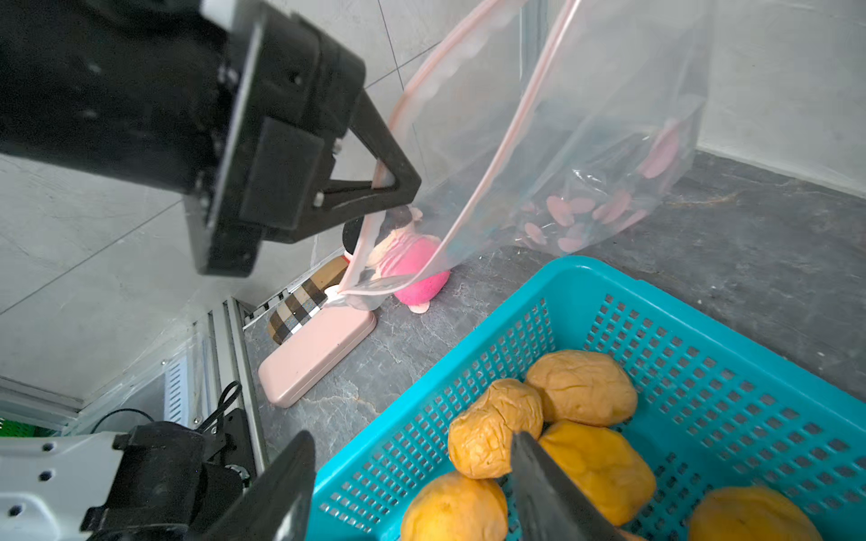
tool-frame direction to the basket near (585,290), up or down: Down.
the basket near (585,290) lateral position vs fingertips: Right: 14.8 centimeters.
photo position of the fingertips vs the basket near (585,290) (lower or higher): Lower.
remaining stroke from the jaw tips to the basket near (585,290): 17.3 centimeters.
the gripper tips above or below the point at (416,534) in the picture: Above.
